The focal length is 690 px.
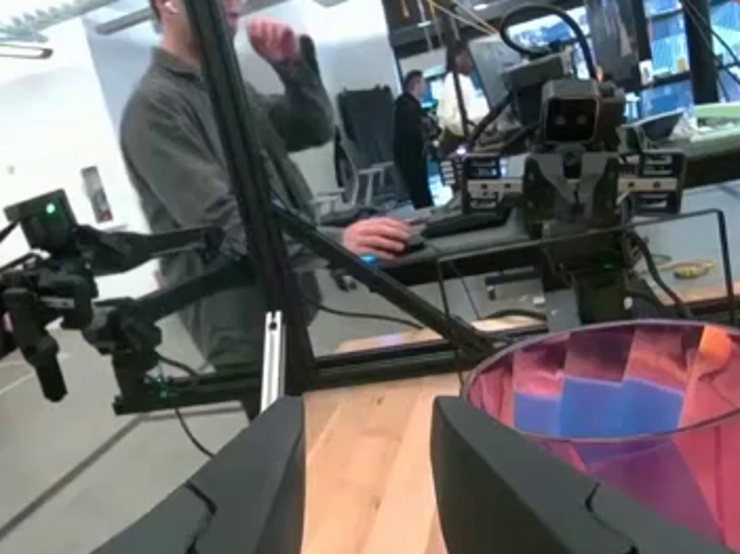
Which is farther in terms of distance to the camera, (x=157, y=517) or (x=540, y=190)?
(x=540, y=190)

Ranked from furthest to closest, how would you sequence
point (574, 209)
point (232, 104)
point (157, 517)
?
point (232, 104) → point (574, 209) → point (157, 517)

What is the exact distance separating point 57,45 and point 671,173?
5.753m

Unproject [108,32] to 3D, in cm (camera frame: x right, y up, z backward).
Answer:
(-212.4, 198.2, -545.8)

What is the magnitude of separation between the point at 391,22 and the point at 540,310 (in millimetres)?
4882

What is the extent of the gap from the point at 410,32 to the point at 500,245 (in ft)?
15.009

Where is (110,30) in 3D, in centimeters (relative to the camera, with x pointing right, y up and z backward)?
(-210.8, 200.0, -546.4)

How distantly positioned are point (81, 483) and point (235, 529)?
3209 millimetres

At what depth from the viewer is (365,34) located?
213.74 inches

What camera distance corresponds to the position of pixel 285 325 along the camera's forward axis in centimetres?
83.4

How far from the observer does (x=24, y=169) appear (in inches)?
206.37

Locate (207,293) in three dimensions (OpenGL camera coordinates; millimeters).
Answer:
(-228, -24, -945)

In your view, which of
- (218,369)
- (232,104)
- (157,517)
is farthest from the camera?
(218,369)

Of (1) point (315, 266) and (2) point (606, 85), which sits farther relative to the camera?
(1) point (315, 266)

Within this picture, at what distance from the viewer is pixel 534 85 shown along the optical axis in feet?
2.184

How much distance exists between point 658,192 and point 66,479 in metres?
3.017

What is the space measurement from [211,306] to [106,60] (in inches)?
203.42

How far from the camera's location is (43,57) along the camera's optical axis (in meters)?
5.304

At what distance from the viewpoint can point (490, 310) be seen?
968 millimetres

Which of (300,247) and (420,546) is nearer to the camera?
(420,546)

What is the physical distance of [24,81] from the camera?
5249mm

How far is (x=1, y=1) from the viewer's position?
4.920 m

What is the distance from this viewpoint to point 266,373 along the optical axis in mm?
787
